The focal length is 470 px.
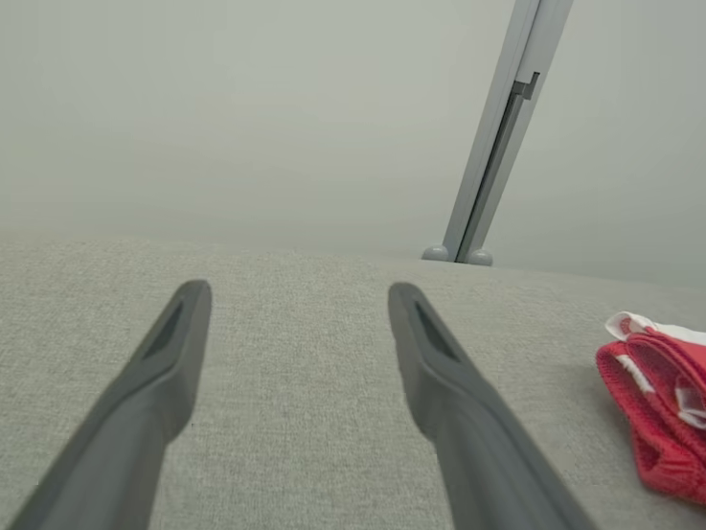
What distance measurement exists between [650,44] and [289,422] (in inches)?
26.64

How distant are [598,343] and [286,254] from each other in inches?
9.48

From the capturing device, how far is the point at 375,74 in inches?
24.06

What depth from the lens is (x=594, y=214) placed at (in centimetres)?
74.3

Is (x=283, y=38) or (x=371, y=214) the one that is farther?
(x=371, y=214)

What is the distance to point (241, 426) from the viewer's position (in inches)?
8.78

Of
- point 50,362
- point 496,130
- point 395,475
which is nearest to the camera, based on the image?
point 395,475

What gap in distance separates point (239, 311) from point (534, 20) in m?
0.539

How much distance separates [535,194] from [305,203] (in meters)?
0.343

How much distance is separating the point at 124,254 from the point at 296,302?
5.83 inches

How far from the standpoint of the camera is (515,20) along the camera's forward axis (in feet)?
1.957

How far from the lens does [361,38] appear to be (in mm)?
588

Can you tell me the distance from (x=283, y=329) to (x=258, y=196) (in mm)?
415

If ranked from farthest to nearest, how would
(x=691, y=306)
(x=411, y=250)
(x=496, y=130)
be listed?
(x=411, y=250), (x=496, y=130), (x=691, y=306)

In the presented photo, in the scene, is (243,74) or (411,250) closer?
(243,74)

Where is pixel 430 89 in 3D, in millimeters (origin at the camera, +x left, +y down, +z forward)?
(-102, -232, 629)

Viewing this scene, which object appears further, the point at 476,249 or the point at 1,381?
the point at 476,249

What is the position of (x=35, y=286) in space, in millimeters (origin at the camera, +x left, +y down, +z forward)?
(216, 14, 302)

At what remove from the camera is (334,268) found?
382 mm

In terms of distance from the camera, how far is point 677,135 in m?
0.691

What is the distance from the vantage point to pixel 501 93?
64.1 centimetres

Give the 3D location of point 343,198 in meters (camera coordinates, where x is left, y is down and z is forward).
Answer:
(0.014, -0.098, 0.690)

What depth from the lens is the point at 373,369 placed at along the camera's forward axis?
0.901ft
